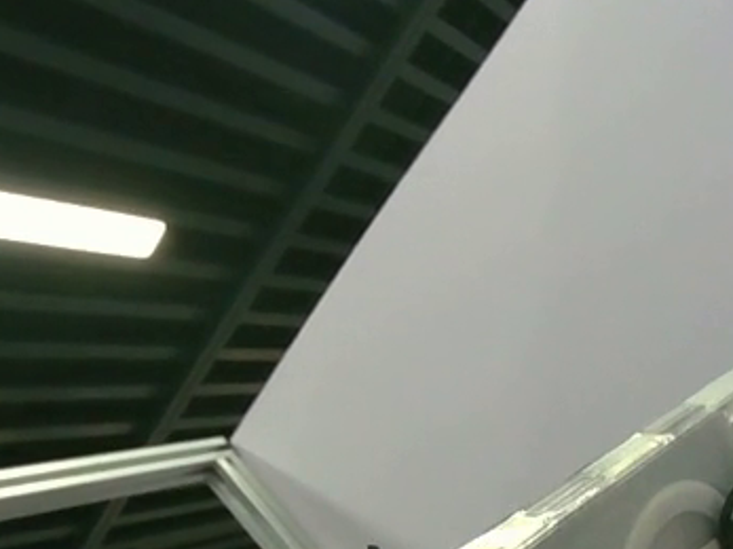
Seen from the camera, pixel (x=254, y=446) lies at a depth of 983 mm.
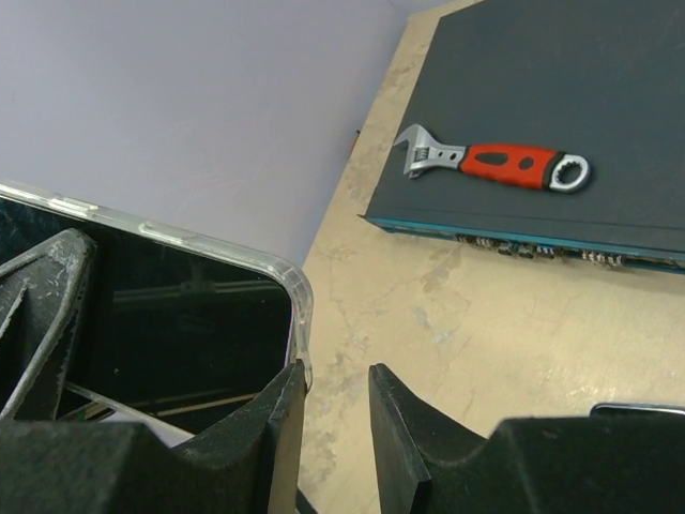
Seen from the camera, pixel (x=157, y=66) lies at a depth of 615 mm.
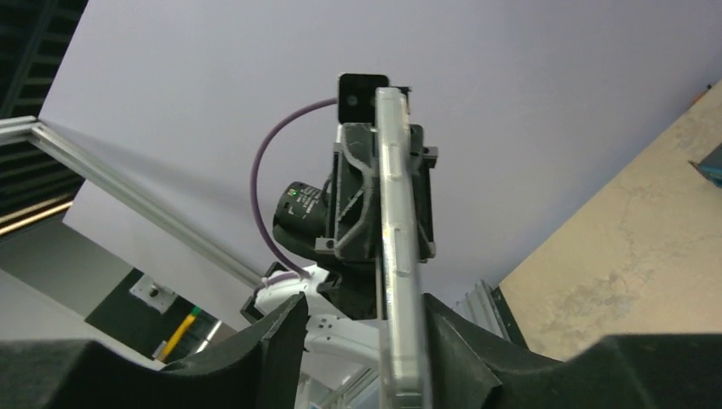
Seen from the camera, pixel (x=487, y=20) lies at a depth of 606 mm.
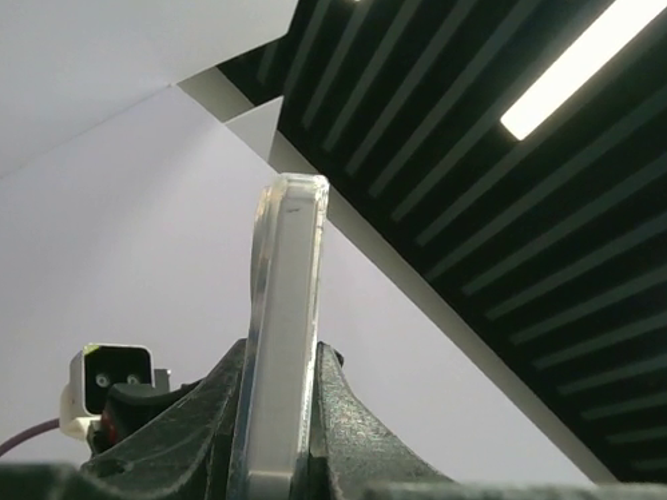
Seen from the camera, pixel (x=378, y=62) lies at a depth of 2690 mm.
